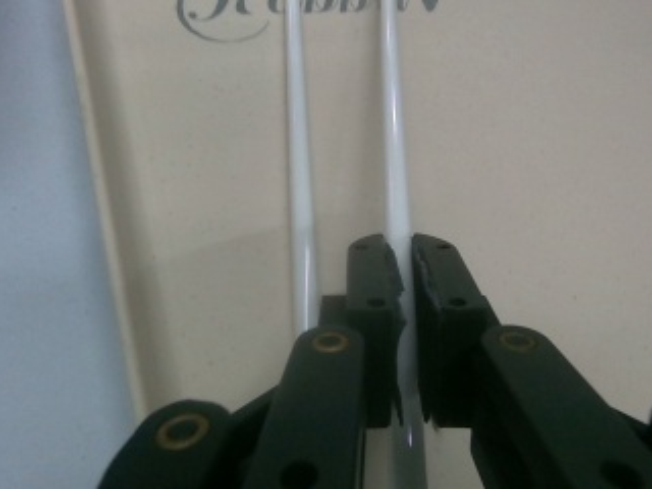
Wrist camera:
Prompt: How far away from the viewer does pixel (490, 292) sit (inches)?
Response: 5.3

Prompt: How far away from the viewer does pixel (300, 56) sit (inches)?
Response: 5.8

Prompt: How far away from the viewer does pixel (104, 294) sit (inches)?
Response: 4.5

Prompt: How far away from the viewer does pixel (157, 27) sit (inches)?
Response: 5.5

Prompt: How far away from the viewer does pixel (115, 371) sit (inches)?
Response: 4.3

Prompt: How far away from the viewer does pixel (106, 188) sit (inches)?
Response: 4.8

